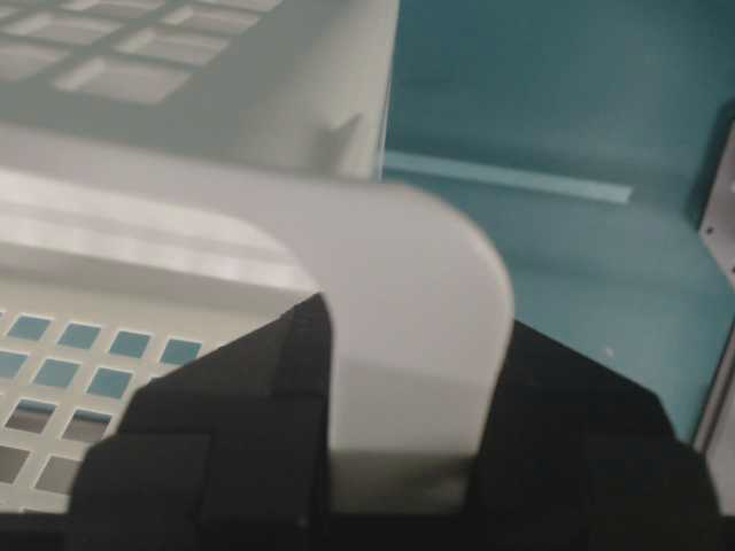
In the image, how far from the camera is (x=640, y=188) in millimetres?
570

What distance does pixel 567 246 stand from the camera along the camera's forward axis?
0.593 metres

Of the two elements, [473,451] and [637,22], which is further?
[637,22]

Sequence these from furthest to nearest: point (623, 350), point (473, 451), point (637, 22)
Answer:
point (623, 350), point (637, 22), point (473, 451)

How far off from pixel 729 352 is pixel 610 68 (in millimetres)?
253

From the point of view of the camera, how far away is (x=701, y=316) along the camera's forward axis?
0.603 m

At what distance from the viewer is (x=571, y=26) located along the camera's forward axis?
1.748 ft

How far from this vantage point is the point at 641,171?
1.853ft

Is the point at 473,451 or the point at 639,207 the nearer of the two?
the point at 473,451

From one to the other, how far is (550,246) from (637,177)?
0.272 feet

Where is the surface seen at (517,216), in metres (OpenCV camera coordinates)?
(0.122, -0.055, 0.589)

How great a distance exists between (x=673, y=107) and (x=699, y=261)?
12.4cm

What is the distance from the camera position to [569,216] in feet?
1.916

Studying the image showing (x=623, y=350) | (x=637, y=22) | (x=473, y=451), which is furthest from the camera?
(x=623, y=350)

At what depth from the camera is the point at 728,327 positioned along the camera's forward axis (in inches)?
23.78

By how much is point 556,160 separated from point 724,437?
11.01 inches

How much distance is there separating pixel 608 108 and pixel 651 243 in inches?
4.47

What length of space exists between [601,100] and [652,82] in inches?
1.48

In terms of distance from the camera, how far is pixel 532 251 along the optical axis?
0.599 meters

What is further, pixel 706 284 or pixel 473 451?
pixel 706 284

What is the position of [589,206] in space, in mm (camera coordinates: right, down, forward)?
(176, -62, 579)

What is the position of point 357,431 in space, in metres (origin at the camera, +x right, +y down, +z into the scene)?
(-0.001, 0.018, 0.092)

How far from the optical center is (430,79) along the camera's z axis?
1.829 feet
